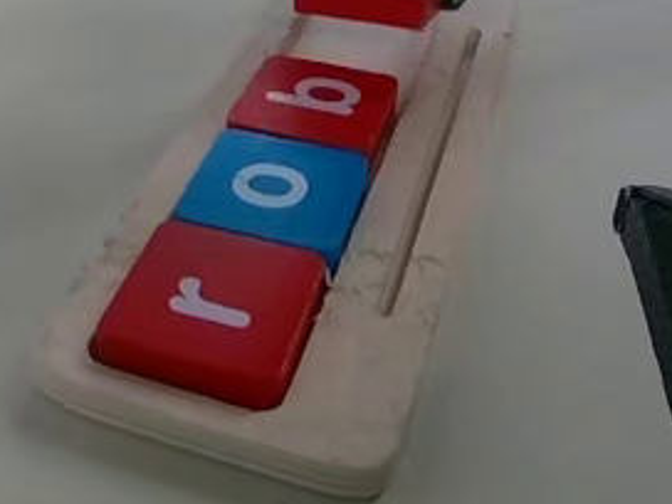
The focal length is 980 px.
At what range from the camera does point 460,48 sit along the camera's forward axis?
0.734 ft

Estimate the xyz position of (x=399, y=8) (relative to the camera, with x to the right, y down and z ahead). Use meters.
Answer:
(0.014, -0.054, 0.218)

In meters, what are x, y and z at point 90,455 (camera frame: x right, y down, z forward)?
(-0.036, 0.030, 0.145)

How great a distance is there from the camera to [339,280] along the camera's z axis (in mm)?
165

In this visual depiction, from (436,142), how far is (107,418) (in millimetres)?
90

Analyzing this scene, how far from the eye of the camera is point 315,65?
20.8 cm

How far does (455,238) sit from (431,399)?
32 millimetres

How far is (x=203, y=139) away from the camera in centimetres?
19.5

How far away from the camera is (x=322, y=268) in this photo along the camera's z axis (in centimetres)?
16.2

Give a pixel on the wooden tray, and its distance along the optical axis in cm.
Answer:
(401, 361), 15.3 cm

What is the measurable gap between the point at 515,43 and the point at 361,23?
3.7 cm

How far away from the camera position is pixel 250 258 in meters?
0.161

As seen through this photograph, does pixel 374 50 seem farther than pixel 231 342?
Yes

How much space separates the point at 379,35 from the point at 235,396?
11.0cm

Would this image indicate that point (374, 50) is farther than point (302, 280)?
Yes

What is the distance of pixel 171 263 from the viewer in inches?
6.26

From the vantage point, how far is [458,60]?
0.221 metres
